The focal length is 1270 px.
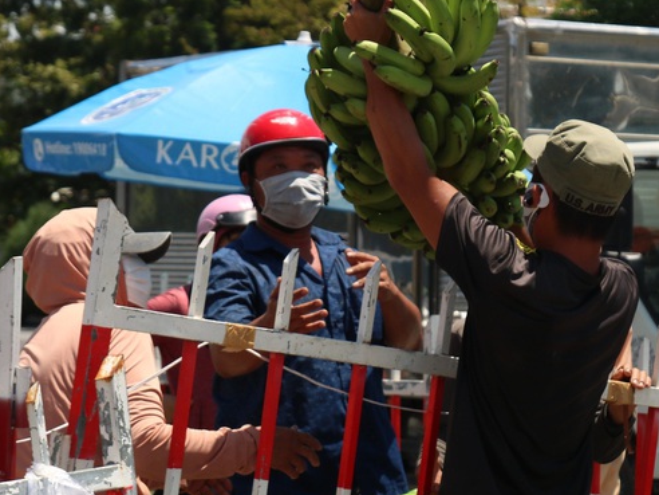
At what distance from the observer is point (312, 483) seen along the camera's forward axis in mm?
3381

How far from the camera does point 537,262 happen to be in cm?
284

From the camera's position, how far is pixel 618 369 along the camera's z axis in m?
3.50

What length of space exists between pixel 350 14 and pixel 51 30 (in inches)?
979

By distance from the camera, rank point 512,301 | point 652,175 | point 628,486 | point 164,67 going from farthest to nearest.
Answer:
point 164,67
point 652,175
point 628,486
point 512,301

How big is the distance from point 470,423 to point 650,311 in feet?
16.7

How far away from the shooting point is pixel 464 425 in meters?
2.90

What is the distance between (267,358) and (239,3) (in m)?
20.4

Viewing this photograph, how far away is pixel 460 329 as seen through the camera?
4.03 meters

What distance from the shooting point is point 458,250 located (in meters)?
2.76

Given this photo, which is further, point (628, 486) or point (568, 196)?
point (628, 486)

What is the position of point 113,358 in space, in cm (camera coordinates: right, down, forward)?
(-46, 23, 268)

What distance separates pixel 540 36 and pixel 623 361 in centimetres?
504

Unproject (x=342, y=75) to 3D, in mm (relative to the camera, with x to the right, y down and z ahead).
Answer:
(30, -405, 3000)

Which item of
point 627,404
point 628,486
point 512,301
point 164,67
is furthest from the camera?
point 164,67

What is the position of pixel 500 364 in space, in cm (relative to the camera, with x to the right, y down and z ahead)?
(38, 26, 283)

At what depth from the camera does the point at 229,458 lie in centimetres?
323

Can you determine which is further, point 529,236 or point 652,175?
point 652,175

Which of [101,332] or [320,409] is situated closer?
[101,332]

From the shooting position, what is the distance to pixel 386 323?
3532mm

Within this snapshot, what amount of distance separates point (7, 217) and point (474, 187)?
81.9 feet

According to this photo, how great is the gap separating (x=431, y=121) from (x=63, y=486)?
116 centimetres

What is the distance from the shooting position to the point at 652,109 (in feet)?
28.7
